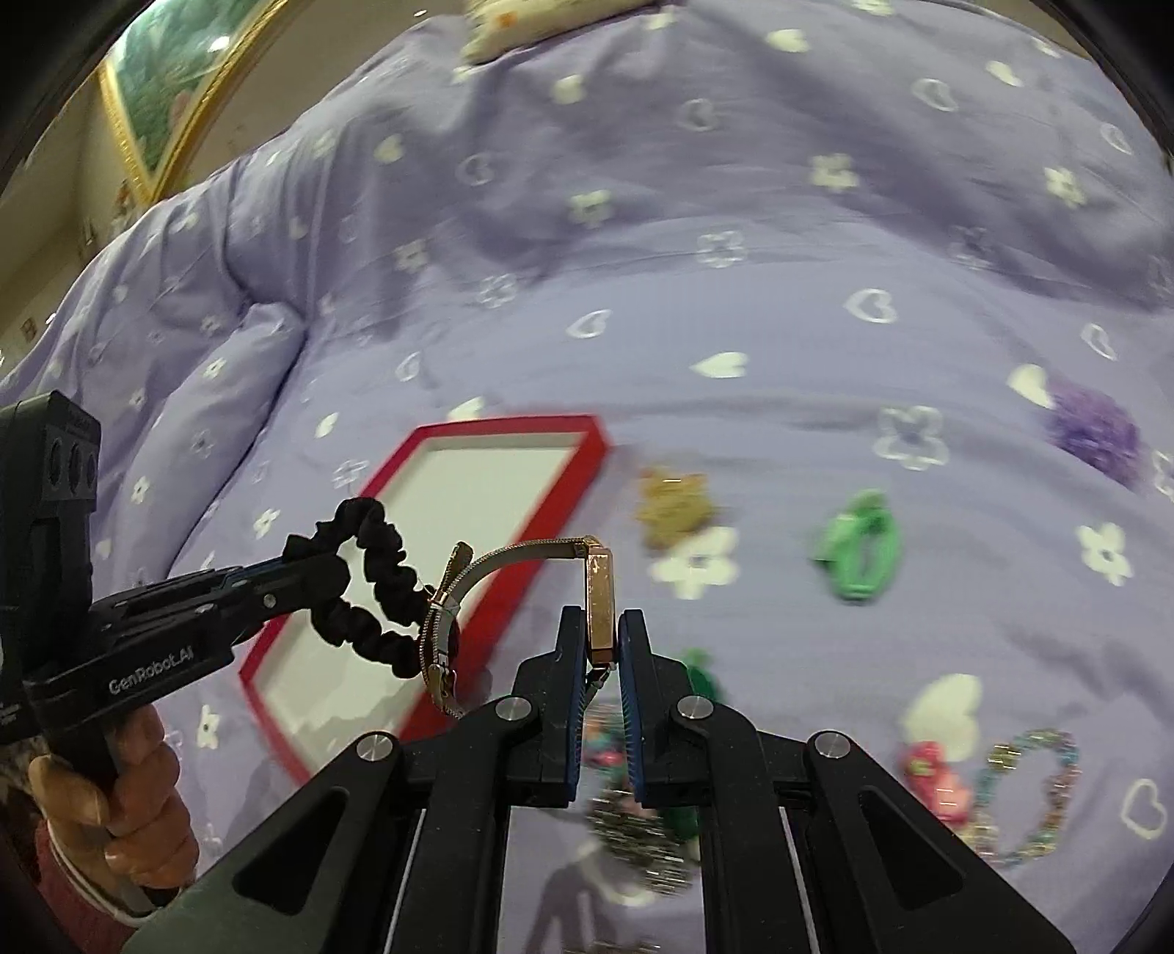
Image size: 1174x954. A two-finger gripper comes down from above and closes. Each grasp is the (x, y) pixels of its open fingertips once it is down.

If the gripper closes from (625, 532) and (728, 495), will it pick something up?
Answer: Yes

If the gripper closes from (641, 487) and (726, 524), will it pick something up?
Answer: Yes

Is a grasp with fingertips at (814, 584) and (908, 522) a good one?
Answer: Yes

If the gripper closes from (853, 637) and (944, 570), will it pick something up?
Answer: No

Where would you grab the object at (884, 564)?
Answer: [[808, 550], [908, 533]]

